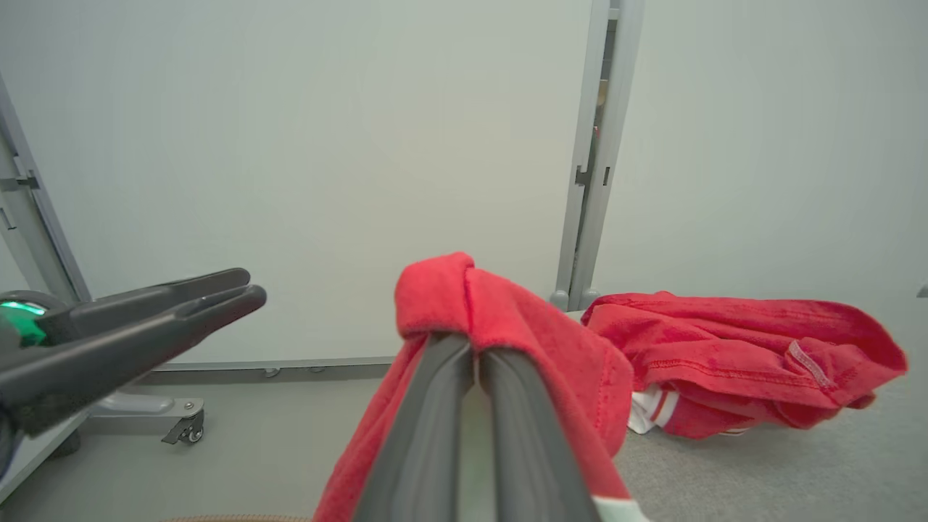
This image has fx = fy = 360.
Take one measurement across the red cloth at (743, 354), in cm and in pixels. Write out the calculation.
Actual size: about 10.0 cm
Opposite edges: (739, 428), (746, 299)
Apparent size = sqrt((746 - 739)^2 + (428 - 299)^2) = 129 px
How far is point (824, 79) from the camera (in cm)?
61.6
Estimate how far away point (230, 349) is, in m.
0.752
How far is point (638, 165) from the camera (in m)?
0.664
